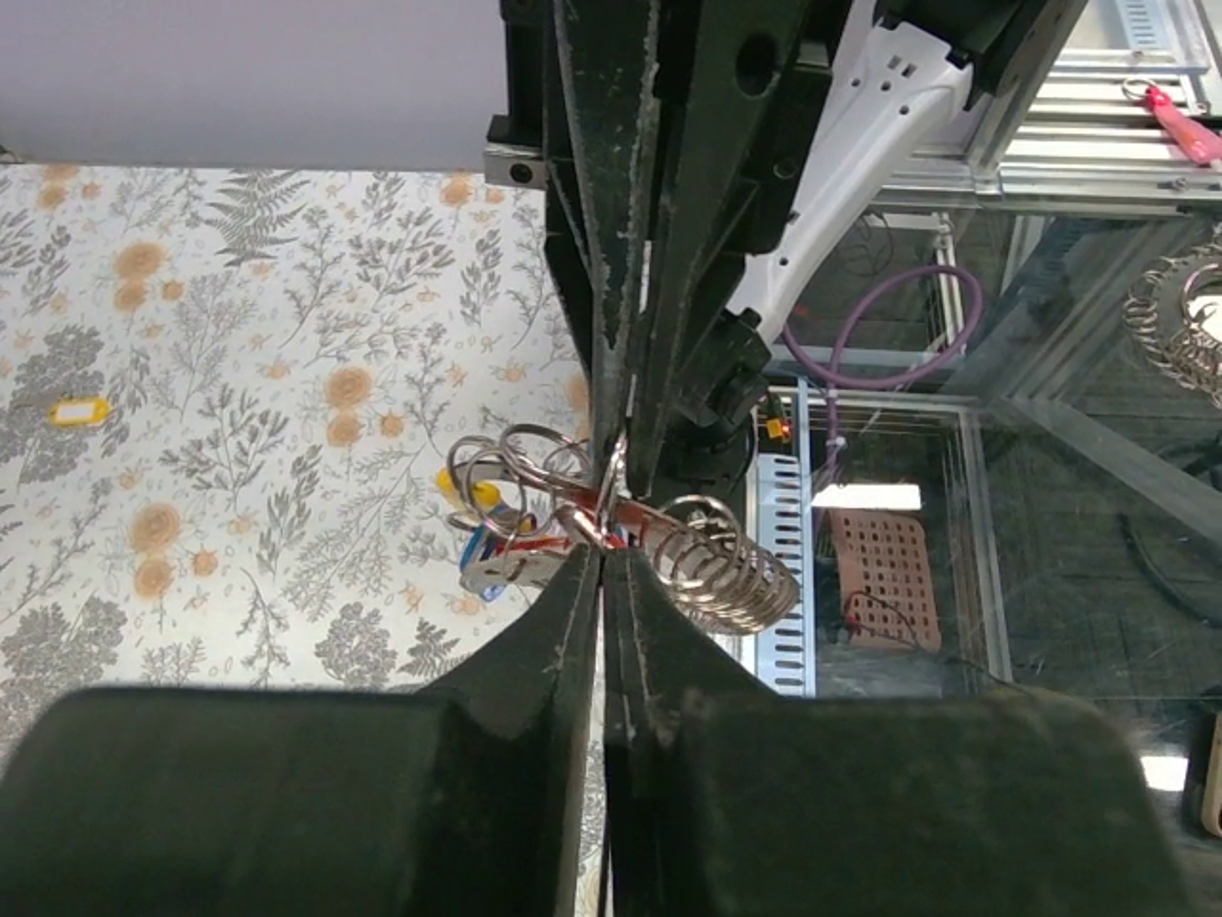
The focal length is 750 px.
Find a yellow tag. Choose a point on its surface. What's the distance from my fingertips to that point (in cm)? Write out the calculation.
Where the fingertips would meet: at (596, 561), depth ≈ 14.9 cm
Yellow tag: at (73, 411), depth ≈ 61.9 cm
Forward = object depth − fingertip depth = 61.9 − 14.9 = 47.0 cm
Right of the fingertips ≈ -45.4 cm
Down from the fingertips ≈ -6.7 cm
Distance = √(forward² + right² + down²) = √(47.0² + (-45.4)² + (-6.7)²) = 65.7 cm
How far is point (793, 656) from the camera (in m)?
0.509
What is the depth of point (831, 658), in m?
0.510
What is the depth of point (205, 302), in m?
0.663
